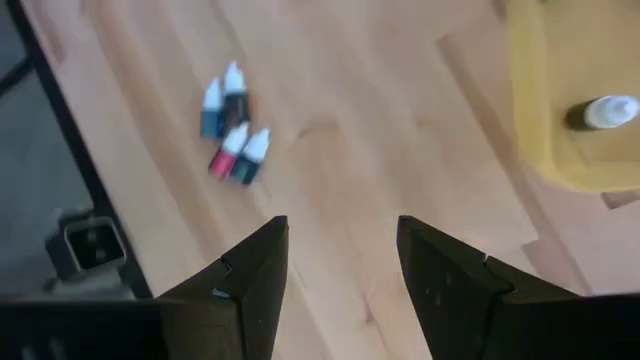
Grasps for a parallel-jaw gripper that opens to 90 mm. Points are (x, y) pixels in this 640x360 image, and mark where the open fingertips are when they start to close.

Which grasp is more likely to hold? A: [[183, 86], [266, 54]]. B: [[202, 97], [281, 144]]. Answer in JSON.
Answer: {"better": "B", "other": "slips"}

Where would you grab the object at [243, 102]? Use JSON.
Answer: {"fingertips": [[199, 141], [274, 115]]}

